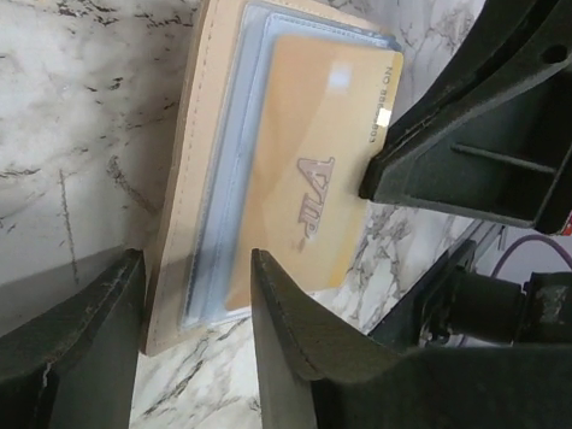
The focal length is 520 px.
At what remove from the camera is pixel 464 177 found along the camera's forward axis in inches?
7.94

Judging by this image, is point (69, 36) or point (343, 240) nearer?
point (69, 36)

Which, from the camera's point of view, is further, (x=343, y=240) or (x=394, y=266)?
(x=394, y=266)

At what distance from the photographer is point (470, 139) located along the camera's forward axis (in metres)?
0.195

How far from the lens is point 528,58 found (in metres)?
0.192

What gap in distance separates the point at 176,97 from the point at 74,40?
3.9 cm

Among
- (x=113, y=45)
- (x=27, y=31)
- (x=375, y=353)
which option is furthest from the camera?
(x=113, y=45)

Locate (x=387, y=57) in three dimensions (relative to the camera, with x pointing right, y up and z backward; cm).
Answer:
(3.1, 5.0, -16.7)

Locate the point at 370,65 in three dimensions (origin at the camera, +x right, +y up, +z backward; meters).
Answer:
(0.025, 0.046, -0.163)

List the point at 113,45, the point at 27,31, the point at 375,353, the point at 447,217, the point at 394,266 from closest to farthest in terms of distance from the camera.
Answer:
the point at 375,353, the point at 27,31, the point at 113,45, the point at 394,266, the point at 447,217

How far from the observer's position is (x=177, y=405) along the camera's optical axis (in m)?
0.187

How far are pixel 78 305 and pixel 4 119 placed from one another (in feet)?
0.145

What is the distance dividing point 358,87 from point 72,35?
86 millimetres

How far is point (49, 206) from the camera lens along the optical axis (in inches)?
4.72

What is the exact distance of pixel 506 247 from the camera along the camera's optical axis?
31.36 inches

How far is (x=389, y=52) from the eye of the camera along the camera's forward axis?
0.549ft

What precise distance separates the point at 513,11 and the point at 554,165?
60 mm

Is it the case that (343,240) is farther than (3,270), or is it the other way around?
(343,240)

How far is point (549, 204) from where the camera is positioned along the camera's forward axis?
213mm

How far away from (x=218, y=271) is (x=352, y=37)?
80mm

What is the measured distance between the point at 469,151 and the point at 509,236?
655mm

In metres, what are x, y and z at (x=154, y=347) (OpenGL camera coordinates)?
(-0.037, -0.038, -0.146)

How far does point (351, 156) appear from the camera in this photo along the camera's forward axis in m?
0.173
